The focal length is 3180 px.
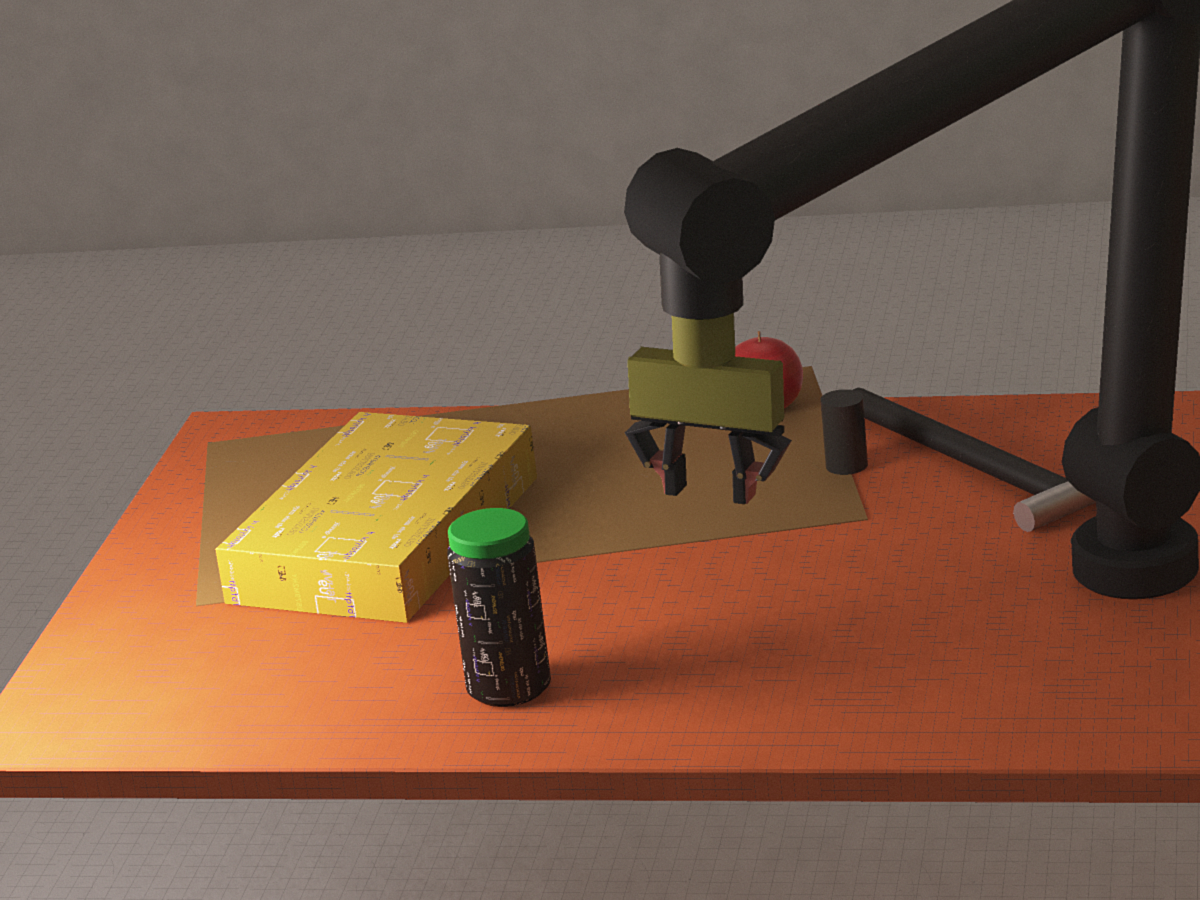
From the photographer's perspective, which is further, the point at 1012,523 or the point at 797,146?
the point at 1012,523

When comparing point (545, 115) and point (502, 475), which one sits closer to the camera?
point (502, 475)

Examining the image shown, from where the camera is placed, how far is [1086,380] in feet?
14.975

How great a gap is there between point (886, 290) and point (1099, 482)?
2387 mm

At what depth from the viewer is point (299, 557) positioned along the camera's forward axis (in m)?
2.698

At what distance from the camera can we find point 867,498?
281.3 cm

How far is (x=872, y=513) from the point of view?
9.138 ft

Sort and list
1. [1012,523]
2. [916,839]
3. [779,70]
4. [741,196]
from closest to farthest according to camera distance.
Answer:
[741,196]
[1012,523]
[916,839]
[779,70]

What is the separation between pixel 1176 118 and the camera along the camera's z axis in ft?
8.064

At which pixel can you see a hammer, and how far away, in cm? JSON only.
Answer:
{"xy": [985, 459], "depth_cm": 281.5}

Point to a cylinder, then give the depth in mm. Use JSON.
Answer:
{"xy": [844, 432], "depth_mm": 2840}

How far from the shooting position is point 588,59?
17.054ft

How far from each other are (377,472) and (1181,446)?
72.2cm

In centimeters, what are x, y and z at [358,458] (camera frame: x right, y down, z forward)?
(-21.8, 0.8, 286.6)

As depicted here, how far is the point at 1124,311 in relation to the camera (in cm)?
252.1

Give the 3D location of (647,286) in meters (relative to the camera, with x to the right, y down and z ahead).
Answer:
(0.076, -0.260, 5.059)

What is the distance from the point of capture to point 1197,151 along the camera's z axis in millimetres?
5133

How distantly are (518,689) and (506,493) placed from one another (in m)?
0.361

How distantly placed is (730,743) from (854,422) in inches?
18.78
